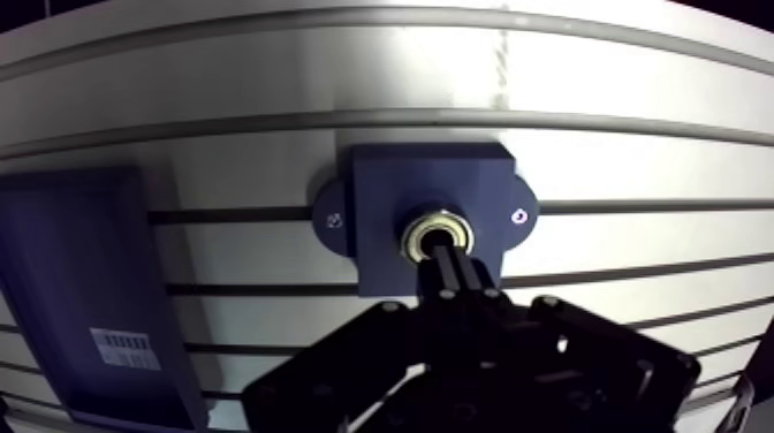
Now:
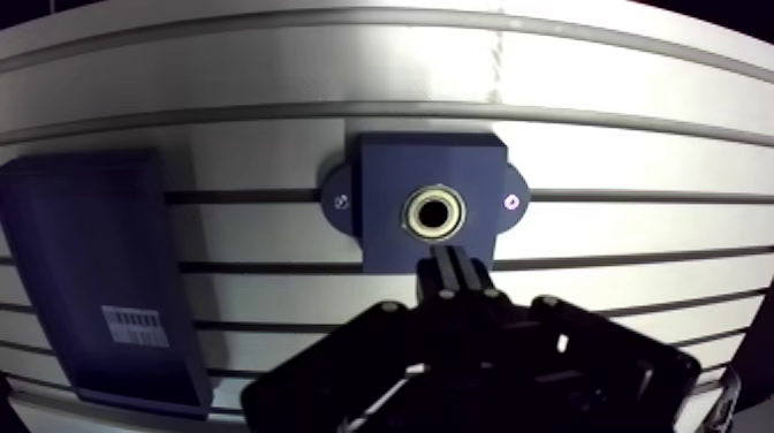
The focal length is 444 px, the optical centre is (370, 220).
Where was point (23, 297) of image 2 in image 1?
[9, 317]
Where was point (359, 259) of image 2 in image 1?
[355, 280]
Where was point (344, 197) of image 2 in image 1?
[338, 216]
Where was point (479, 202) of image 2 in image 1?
[485, 218]
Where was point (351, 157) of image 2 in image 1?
[344, 171]
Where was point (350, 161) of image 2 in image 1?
[343, 176]
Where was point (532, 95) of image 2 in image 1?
[540, 100]
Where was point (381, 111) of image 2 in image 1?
[377, 120]
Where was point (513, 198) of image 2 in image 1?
[520, 212]
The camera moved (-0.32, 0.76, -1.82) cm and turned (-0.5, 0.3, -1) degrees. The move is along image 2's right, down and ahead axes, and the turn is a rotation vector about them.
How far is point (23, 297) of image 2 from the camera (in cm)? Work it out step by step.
In image 1: (9, 317)
Lens distortion: too large to triangulate
Estimated depth ≈ 28.6 cm
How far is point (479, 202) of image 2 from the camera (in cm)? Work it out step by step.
In image 1: (485, 218)
Lens distortion: small
Corrected for the turn = (485, 218) rotated by (0.5, -0.3, 1) degrees = (483, 216)
Shift in y = 216 - 202 = 14 px
Pixels from centre = 216 - 220 = -4 px
Depth = (focal length · move down - pixels from centre · move ahead) / shift = (444 · 0.76 - (-4) · (-1.82)) / 14 = (337.44 - 7.28) / 14 = 330.16 / 14 = 23.6 cm
